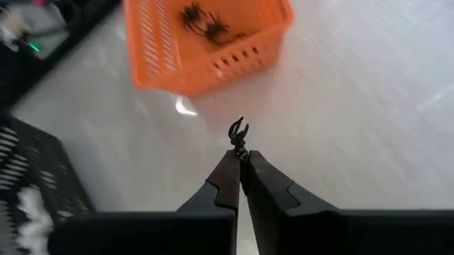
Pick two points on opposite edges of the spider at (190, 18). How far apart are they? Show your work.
Physical size ≈ 2.2 cm
Edge pixels: (183, 23), (202, 11)
Size in the image = √((202 − 183)² + (23 − 11)²) = 22 px
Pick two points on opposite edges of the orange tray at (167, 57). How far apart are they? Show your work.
Physical size ≈ 10.7 cm
Edge pixels: (129, 47), (280, 47)
Size in the image = 280 − 129 = 151 px
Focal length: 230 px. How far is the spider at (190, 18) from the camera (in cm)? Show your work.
Depth = focal length × physical size ÷ size in the image = 230 × 2.2 ÷ 22 = 23.0 cm
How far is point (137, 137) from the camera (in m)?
0.21
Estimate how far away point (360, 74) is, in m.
0.16
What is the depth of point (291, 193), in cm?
6.8
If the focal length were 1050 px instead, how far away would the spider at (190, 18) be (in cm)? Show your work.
Depth = focal length × physical size ÷ size in the image = 1050 × 2.2 ÷ 22 = 105.0 cm
